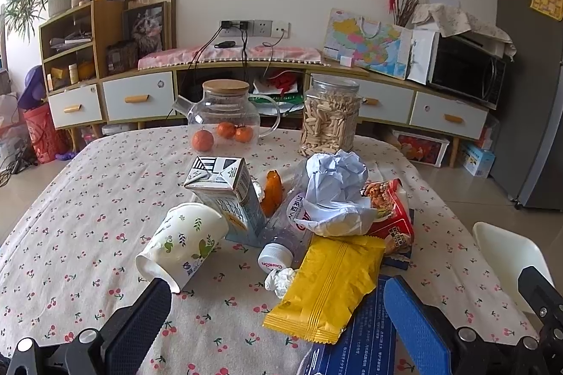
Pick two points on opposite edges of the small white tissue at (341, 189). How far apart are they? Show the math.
True size ~ 8.0 cm
Endpoints: (332, 236), (349, 153)
Size in pixels = sqrt((349 - 332)**2 + (236 - 153)**2) = 85 px
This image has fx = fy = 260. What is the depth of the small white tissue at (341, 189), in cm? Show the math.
Depth = focal length * true size / size in pixels = 260 * 8.0 / 85 = 24.5 cm
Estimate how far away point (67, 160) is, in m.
1.125
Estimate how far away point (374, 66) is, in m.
1.048
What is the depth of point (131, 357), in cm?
6.7
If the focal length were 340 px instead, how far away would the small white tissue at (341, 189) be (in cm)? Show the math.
Depth = focal length * true size / size in pixels = 340 * 8.0 / 85 = 32.0 cm
